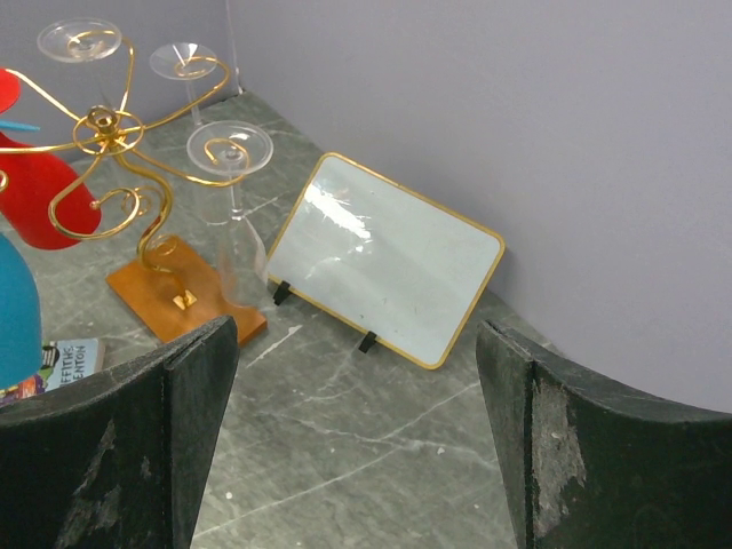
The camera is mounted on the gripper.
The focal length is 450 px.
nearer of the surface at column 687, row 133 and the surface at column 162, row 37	The surface at column 687, row 133
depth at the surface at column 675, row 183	17.5 inches
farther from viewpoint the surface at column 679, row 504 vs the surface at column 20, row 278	The surface at column 20, row 278
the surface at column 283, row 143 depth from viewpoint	34.3 inches
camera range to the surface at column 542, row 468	3.8 inches
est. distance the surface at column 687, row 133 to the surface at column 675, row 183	2.1 inches
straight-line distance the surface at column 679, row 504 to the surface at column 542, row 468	1.6 inches
